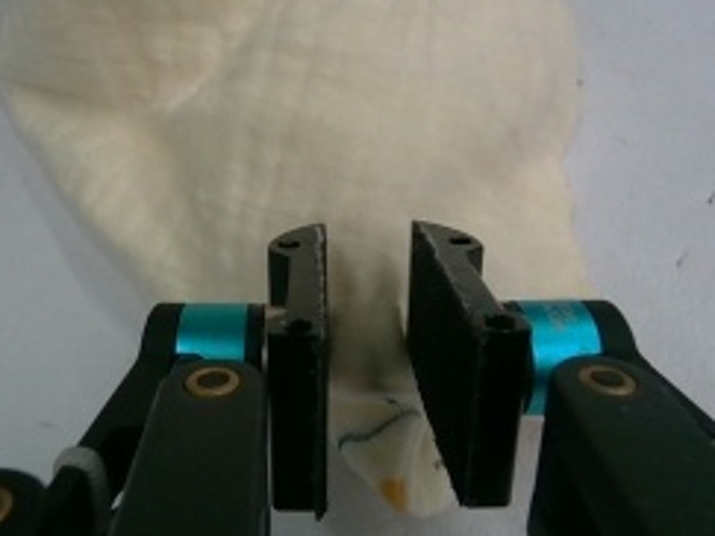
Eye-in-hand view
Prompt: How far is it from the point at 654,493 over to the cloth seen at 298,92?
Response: 4.5 inches

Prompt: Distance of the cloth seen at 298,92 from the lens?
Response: 5.7 inches

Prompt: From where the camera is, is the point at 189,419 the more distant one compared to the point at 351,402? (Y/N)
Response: N

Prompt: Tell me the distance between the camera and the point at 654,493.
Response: 2.2 inches

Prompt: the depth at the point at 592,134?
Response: 6.2 inches

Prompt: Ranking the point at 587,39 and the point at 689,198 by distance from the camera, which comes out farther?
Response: the point at 587,39

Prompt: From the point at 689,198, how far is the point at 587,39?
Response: 2.1 inches

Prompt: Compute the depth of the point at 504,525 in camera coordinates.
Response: 4.5 inches

